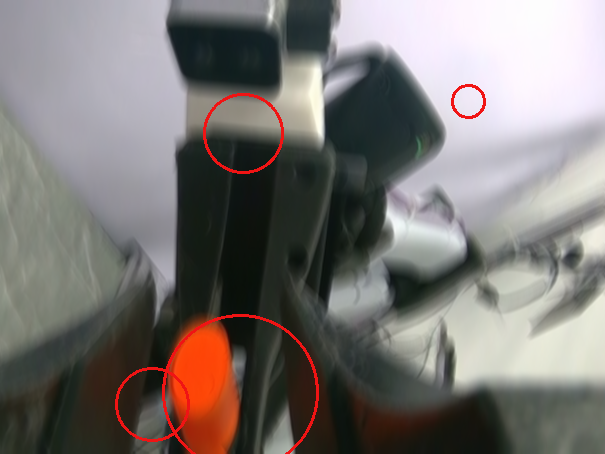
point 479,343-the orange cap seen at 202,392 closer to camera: the orange cap seen at 202,392
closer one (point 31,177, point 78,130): point 31,177
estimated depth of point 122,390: 0.11 meters
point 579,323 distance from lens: 1.13 meters
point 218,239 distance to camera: 0.18 meters
